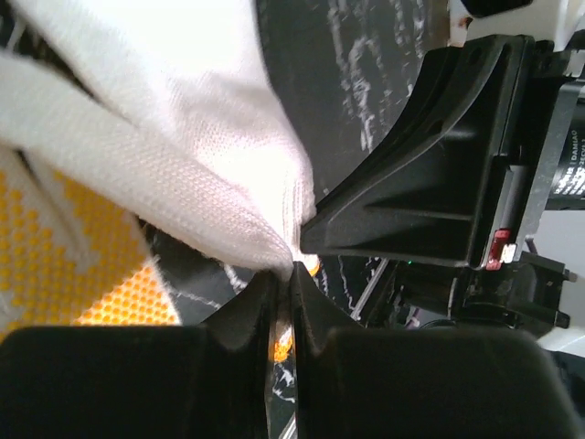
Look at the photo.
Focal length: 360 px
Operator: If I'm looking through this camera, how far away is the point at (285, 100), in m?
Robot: The depth is 0.212 m.
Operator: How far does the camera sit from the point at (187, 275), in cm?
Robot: Roughly 17.4 cm.
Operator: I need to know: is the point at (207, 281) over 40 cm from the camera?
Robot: no
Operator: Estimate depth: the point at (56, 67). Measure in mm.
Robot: 114 mm from the camera.
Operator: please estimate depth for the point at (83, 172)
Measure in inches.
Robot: Around 4.4 in.
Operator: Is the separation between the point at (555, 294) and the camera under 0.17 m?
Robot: no
